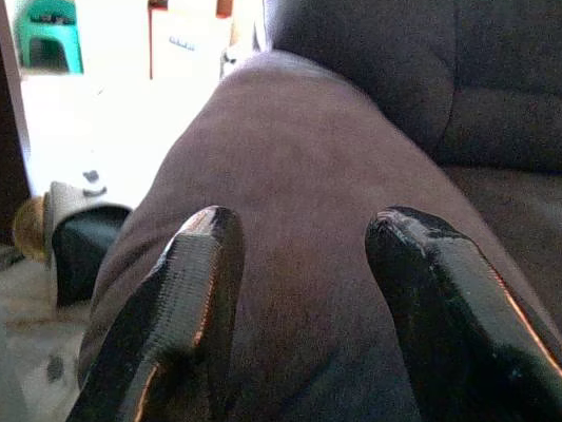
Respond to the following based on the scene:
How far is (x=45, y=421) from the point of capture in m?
0.723

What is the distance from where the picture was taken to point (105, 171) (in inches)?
37.37

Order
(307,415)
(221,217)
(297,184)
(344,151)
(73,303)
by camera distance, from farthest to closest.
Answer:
(73,303) → (344,151) → (297,184) → (307,415) → (221,217)

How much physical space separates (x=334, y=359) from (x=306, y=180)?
101 mm

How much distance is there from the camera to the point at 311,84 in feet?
1.482

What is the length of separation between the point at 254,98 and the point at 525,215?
1.242 ft

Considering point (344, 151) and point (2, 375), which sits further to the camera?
point (2, 375)

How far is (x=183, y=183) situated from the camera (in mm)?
232

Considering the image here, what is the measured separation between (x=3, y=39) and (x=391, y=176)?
2.928 feet

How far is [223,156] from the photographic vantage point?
0.822ft

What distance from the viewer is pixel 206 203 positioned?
0.689 feet

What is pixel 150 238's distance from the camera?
198 mm

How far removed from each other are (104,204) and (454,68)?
0.685 m

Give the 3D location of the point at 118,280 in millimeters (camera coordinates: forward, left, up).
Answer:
(193, 73, -31)

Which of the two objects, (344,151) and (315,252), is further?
(344,151)

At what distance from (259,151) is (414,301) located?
0.189 metres

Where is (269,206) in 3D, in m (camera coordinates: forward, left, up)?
(0.207, 0.006, 0.002)

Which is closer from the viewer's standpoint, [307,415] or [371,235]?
[371,235]

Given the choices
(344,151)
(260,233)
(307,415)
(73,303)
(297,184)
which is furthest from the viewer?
(73,303)

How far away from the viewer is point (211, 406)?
0.068m

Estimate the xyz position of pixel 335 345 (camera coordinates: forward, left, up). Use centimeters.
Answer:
(16.3, -2.1, -5.1)

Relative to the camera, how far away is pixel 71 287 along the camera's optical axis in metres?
0.895

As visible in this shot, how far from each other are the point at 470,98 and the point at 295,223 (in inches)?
22.59
